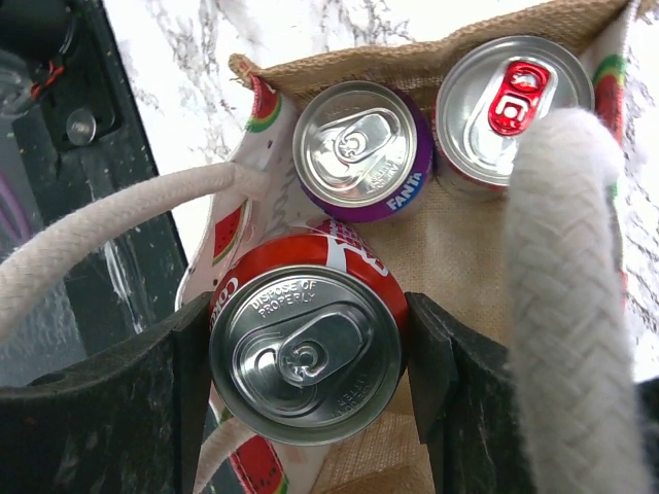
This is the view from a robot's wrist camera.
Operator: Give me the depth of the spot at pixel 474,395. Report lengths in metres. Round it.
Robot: 0.08 metres from the camera.
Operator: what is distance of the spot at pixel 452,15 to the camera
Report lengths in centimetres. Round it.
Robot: 26 centimetres from the camera.
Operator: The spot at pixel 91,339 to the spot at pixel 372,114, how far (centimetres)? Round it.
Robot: I'd say 33 centimetres.
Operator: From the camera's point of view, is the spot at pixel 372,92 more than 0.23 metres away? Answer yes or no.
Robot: No
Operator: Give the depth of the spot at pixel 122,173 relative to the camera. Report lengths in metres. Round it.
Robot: Depth: 0.34 metres.
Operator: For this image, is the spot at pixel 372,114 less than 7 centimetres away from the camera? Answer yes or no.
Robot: No
